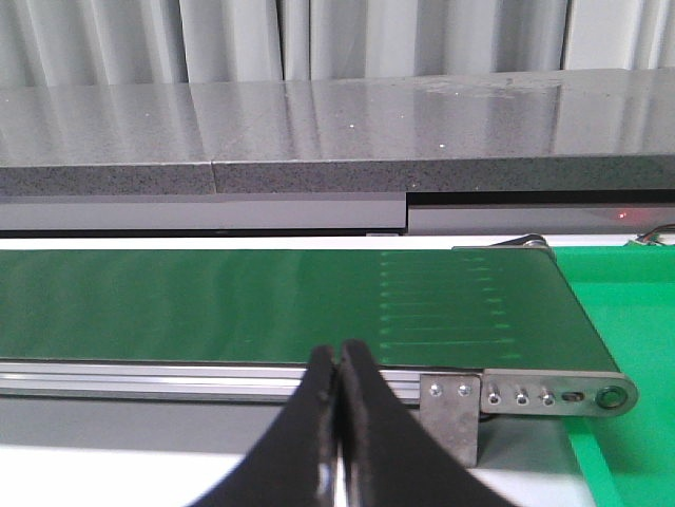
The green conveyor belt at pixel <264, 300> is how far from the camera in meters?
=> 0.368
Camera-wise, the green bin at pixel <633, 306> or the surface at <558, 47>, which is closer?
=> green bin at pixel <633, 306>
What depth would a depth sensor at the camera report for the surface at <490, 181> in meters?
=> 0.570
Is it the surface at <29, 207> or the surface at <497, 429> that's farther from the camera?
=> surface at <29, 207>
